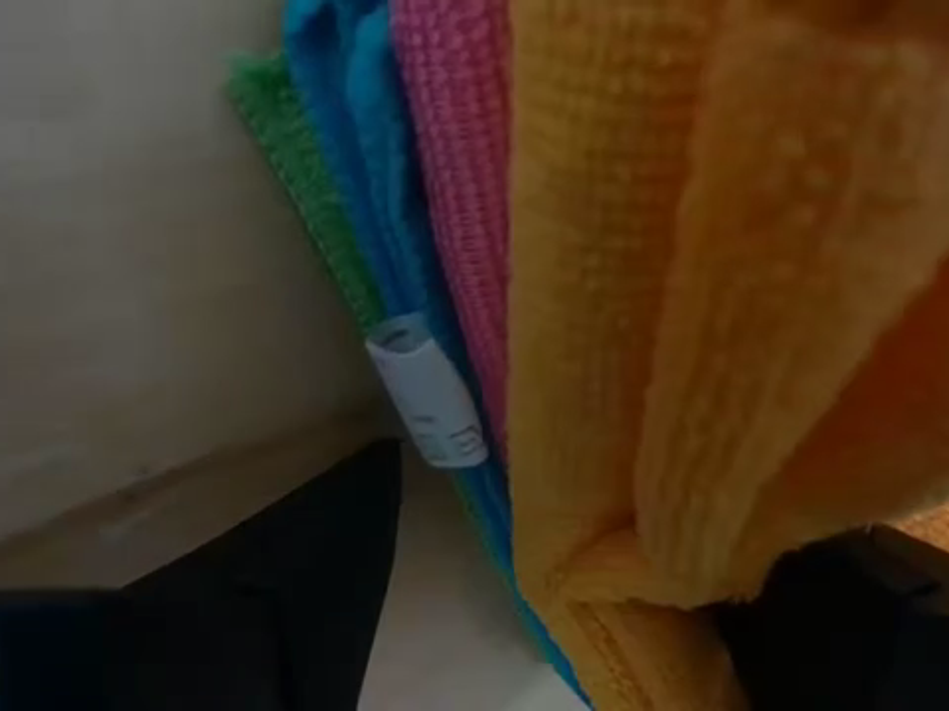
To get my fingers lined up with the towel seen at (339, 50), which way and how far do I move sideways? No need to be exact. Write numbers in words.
Left: one inch
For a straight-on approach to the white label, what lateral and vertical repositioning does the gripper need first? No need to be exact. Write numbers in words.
Left: one inch; up: one inch
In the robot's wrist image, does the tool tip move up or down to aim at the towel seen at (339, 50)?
Up
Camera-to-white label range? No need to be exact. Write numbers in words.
Three inches
